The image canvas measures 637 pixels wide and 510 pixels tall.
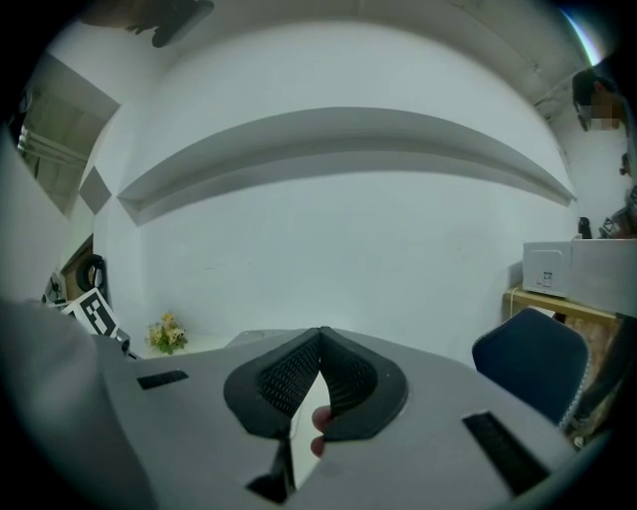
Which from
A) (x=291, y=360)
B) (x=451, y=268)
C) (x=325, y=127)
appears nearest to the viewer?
(x=291, y=360)

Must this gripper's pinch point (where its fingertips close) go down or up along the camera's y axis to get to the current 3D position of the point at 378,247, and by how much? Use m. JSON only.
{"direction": "up", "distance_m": 0.078}

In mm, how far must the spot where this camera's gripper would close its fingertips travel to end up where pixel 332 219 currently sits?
437

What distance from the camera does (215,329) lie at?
515 millimetres

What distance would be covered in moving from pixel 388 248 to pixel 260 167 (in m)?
0.563

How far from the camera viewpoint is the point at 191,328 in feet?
1.689

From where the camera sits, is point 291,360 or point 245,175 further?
point 245,175

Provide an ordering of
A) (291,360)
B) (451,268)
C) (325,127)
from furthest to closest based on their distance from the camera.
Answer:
1. (451,268)
2. (325,127)
3. (291,360)

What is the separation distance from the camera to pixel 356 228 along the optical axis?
1.650 feet

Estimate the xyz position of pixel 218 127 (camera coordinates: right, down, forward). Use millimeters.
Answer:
(-331, -416, 349)

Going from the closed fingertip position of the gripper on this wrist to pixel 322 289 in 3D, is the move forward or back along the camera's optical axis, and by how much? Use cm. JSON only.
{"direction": "forward", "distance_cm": 40.0}

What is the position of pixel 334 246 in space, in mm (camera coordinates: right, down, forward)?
(52, -28, 505)

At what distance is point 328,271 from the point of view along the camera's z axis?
19.91 inches

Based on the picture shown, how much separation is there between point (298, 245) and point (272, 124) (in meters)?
0.413

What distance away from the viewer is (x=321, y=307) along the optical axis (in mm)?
507

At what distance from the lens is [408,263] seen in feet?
1.640

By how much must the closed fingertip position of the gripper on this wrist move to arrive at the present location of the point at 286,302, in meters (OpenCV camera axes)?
(-0.111, 0.114, 0.403)

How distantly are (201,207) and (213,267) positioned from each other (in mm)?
256

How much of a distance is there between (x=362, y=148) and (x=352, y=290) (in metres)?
0.534

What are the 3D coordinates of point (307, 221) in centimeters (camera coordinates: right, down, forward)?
(-4.3, -11.4, 50.6)

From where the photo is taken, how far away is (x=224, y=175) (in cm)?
51.1

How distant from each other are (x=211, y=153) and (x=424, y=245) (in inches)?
34.66

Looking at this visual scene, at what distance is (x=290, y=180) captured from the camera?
1.662 ft

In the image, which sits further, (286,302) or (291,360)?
(286,302)

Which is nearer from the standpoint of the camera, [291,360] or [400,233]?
[291,360]

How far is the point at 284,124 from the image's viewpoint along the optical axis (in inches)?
15.29

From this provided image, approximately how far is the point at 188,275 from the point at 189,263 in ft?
0.169
